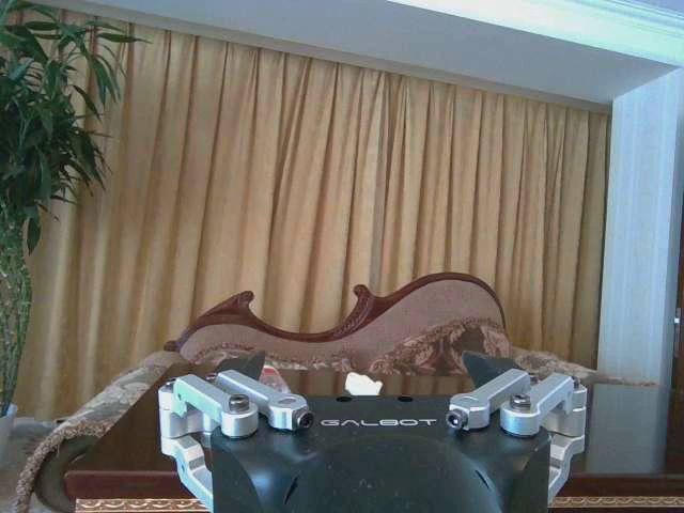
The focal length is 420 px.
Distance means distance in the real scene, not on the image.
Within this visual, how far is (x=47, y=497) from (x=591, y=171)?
348.1 cm

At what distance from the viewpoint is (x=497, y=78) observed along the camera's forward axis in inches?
101.04

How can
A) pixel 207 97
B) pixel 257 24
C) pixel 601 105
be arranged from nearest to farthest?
pixel 257 24 < pixel 207 97 < pixel 601 105

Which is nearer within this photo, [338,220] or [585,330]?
[338,220]

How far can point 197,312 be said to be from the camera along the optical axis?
2.486 meters

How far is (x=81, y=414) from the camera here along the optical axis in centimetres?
104.6

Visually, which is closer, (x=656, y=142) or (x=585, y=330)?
(x=656, y=142)

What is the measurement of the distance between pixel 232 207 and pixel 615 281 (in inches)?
91.48

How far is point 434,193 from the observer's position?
2835mm

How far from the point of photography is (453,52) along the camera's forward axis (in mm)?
2315

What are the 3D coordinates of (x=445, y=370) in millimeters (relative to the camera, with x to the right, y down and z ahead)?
(448, 485, 1884)

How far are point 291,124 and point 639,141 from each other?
204.4cm

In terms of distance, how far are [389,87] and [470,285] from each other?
4.724 feet

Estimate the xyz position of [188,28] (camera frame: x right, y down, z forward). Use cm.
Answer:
(-90.9, -135.8, 242.9)

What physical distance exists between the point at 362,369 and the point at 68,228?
5.922ft

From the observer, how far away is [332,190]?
2.665 meters

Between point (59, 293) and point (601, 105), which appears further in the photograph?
point (601, 105)

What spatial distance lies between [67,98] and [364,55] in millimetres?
1563

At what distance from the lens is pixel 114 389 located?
128.1cm

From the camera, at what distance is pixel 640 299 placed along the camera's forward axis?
229.6 cm

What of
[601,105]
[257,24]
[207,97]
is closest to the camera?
[257,24]

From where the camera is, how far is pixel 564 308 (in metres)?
3.002

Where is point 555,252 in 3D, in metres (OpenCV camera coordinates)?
(1.512, -0.065, 3.023)
